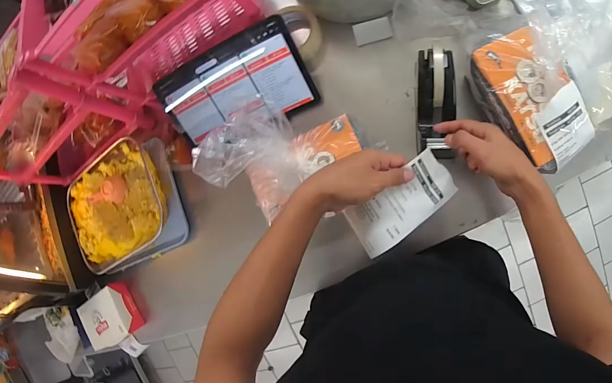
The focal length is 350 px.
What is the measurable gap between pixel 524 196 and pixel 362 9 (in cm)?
37.6

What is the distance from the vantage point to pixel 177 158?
0.650 metres

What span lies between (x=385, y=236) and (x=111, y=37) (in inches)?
19.67

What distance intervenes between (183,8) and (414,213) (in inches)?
16.94

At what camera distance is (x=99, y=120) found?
0.637 metres

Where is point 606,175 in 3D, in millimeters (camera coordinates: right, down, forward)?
(1292, -54, 1079)

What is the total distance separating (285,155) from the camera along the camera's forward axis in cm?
48.4

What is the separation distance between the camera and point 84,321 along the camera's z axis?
0.674 m

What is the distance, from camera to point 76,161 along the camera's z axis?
2.496 ft

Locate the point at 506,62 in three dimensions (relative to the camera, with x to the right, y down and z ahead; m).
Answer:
(0.252, -0.167, 0.367)

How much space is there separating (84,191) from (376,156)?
0.638 meters

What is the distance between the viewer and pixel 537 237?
1.133ft

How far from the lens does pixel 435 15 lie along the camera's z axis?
1.431 ft

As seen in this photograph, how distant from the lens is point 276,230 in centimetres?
39.1

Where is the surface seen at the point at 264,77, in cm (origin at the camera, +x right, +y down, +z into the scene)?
(-7.0, -17.7, 52.4)

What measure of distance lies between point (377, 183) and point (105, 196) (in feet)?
1.862

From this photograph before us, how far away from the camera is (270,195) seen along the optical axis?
52.1 cm
